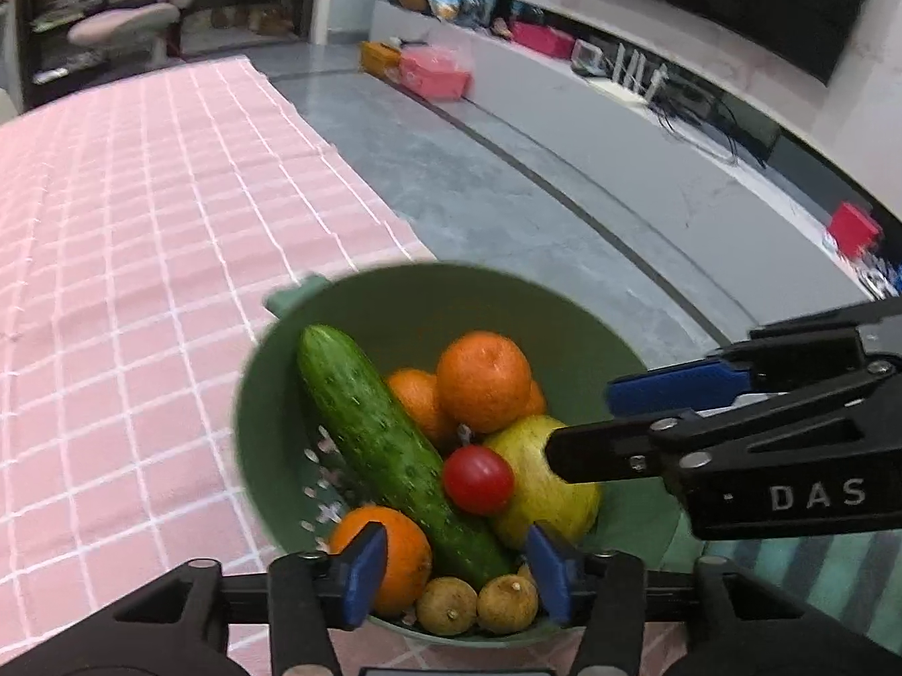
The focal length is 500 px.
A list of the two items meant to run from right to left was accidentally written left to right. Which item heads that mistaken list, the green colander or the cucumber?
The cucumber
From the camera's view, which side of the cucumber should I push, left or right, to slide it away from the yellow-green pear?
Right
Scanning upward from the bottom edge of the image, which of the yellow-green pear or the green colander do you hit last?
The green colander
